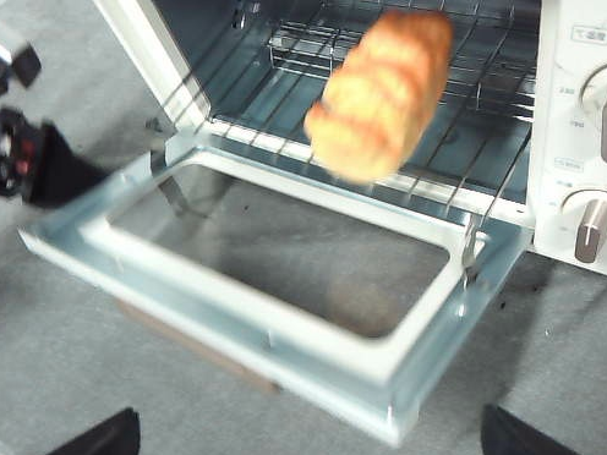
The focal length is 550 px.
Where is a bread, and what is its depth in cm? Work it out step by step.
Pixel: (368, 121)
Edge pixels: (342, 64), (429, 120)
Apparent span = √((429 − 342)² + (120 − 64)²) = 103 px
Real span ≈ 5.9 cm
Distance = focal length × real span ÷ apparent span = 550 × 5.9 ÷ 103 = 31.5 cm
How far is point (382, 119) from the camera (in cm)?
29.4
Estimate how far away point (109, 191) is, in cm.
40.9
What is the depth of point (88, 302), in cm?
45.1
